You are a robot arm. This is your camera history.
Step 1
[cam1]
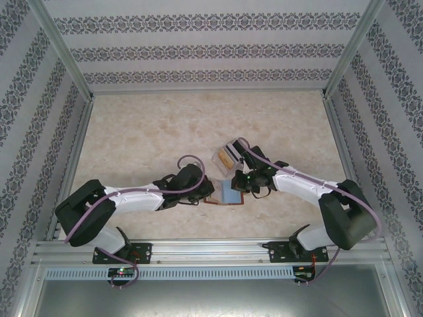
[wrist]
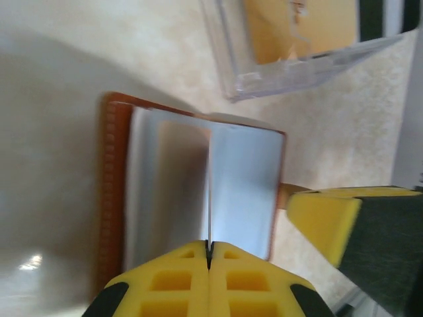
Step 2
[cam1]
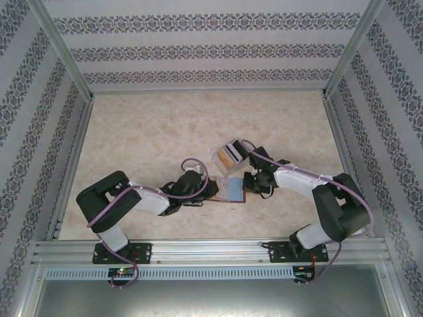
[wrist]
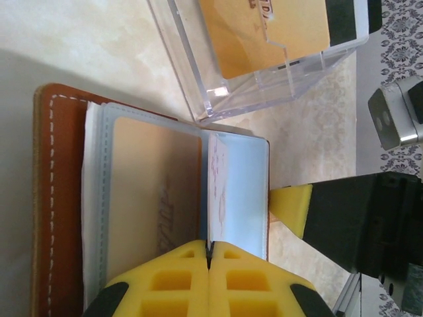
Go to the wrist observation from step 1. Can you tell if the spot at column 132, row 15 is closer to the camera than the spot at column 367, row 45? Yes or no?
Yes.
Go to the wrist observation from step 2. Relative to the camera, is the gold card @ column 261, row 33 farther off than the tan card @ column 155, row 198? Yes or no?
Yes.
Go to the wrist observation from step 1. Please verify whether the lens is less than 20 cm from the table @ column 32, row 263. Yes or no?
Yes.
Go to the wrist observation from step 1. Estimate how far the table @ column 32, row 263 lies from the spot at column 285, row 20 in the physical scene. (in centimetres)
Looks like 16 cm.
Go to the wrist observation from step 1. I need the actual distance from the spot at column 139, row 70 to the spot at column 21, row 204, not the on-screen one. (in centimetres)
It's about 7 cm.
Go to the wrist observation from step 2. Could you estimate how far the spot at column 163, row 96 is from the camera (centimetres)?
12 cm from the camera.
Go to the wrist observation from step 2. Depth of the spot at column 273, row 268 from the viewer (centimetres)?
Around 7 cm.
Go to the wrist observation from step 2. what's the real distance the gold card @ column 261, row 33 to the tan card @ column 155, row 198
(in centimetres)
I get 9 cm.
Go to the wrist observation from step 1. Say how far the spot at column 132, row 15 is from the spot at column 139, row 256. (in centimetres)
They're about 11 cm apart.
